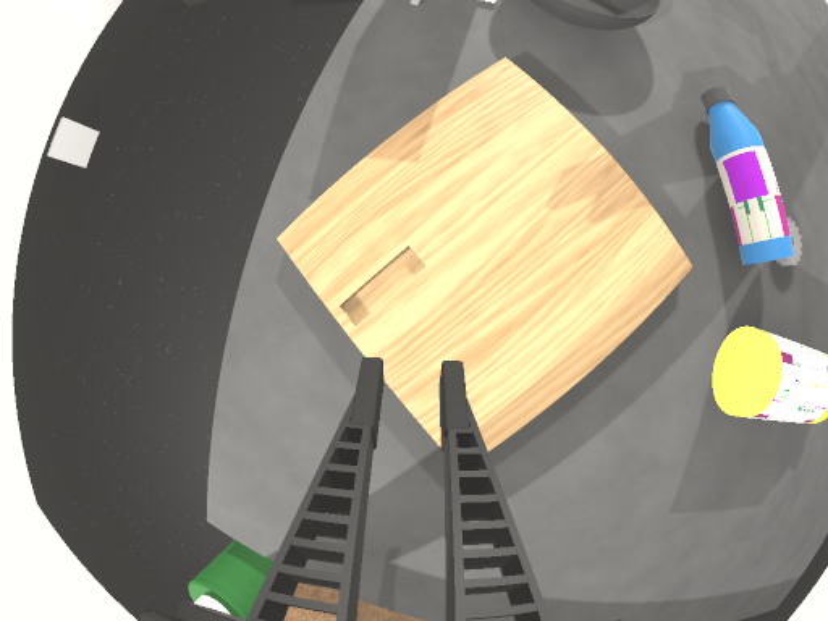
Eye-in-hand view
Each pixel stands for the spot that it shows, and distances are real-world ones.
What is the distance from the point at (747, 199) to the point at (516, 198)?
~0.18 m.
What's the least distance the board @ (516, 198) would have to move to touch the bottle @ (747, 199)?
~0.06 m.
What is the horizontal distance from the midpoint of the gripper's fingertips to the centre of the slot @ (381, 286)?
~0.05 m.
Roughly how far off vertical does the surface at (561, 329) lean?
~90°.
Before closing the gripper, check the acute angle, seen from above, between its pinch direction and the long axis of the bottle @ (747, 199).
~76°.
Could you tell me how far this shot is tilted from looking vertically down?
~8°.
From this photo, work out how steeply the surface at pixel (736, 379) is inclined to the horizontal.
~90°.
